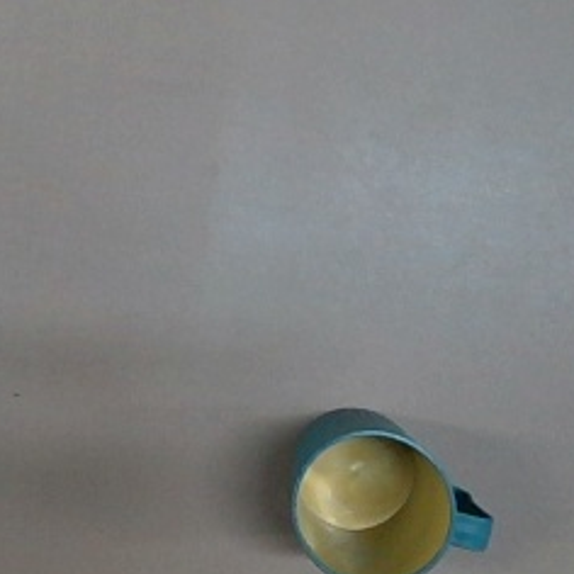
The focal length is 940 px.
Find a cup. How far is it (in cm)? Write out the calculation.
Location: (378, 507)
Endpoints: (317, 562), (430, 454)
Size in pixels = √((430 - 317)² + (562 - 454)²) = 156 px
Physical size ≈ 9.0 cm
Depth = focal length × physical size / size in pixels = 940 × 9.0 / 156 = 54.2 cm
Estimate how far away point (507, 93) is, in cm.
56.6
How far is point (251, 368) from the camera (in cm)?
57.9
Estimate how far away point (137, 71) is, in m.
0.583
